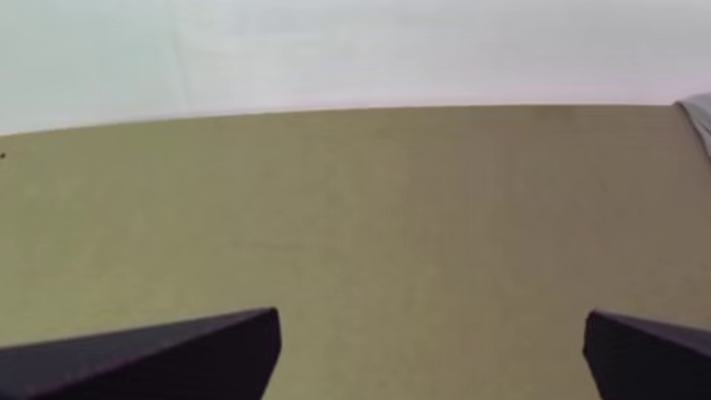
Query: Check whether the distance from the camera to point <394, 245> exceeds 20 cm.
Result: Yep.
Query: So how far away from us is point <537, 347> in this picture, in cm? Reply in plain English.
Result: Approximately 39.1 cm.
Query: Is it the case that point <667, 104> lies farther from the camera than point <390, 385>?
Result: Yep.
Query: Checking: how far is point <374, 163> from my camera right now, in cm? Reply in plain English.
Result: The depth is 48.3 cm.
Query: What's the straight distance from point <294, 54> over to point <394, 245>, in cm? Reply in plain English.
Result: That's roughly 20.0 cm.
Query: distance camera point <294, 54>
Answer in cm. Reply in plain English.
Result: Depth: 49.1 cm.
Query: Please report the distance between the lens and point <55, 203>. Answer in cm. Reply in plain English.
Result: Somewhere near 44.3 cm.
